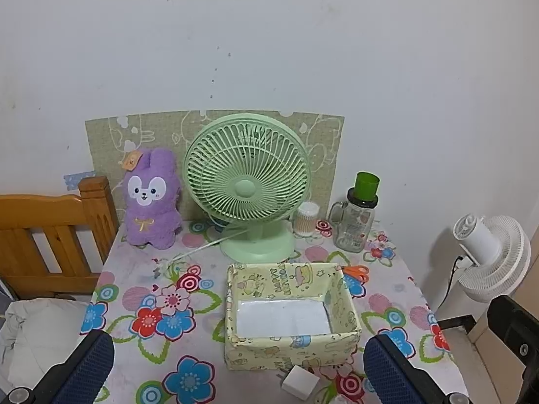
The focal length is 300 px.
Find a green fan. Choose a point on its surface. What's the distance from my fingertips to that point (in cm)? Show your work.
Where the fingertips would meet: at (236, 324), depth ≈ 13.1 cm
Green fan: at (246, 172), depth ≈ 46.1 cm
Ahead = object depth − fingertip depth = 46.1 − 13.1 = 33.0 cm
Right of the fingertips ≈ 1.4 cm
Down from the fingertips ≈ -15.0 cm
Total distance = √(ahead² + right² + down²) = √(33.0² + 1.4² + (-15.0)²) = 36.3 cm
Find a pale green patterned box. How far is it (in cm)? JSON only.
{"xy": [286, 280], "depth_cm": 52.8}
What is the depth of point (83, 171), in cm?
66.9
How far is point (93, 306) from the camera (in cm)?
55.0
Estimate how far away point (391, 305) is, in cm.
55.9
